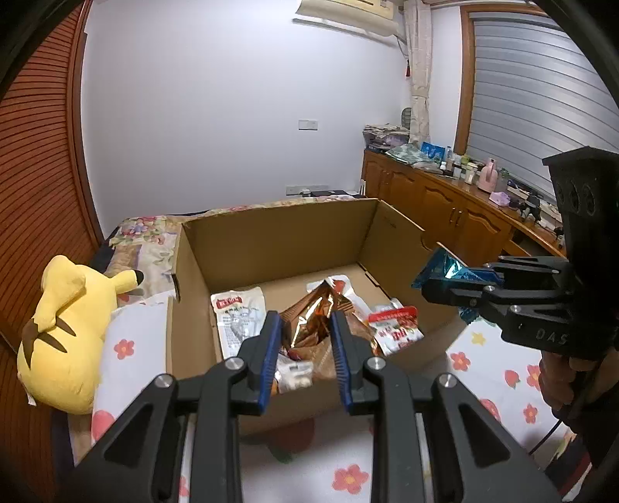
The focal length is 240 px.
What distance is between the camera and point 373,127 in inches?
74.69

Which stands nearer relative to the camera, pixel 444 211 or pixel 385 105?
pixel 444 211

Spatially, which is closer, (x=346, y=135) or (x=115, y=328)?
(x=115, y=328)

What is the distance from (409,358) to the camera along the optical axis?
0.182 meters

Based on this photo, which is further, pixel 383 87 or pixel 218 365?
pixel 383 87

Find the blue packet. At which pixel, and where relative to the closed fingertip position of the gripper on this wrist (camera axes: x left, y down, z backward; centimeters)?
[441, 267], offset (-10.0, -2.7, -2.7)

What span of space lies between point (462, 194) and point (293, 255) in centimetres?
136.6

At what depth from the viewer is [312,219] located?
35.2 cm

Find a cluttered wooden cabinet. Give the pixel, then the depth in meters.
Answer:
(445,201), 1.371 meters

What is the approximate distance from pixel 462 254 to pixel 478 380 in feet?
4.381

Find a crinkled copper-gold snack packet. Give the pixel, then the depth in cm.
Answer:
[312,321], 12.2 cm

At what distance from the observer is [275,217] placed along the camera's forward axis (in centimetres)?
32.8

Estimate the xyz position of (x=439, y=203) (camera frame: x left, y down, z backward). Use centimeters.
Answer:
(-90.9, -36.6, -142.6)

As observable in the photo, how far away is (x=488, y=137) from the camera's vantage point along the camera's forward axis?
125.7 cm

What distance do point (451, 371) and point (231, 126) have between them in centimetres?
198.8

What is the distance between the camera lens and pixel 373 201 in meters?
0.373

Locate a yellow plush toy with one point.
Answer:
(66, 333)

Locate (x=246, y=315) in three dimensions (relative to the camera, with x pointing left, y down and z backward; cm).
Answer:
(8.0, 7.7, -30.2)

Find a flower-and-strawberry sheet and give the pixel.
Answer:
(515, 383)

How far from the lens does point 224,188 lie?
190.5 centimetres

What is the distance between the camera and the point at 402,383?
2.69 inches

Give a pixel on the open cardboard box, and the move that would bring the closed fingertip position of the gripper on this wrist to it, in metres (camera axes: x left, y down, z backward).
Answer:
[271, 232], offset (0.051, -0.069, -0.206)

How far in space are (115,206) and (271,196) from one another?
148.1 centimetres
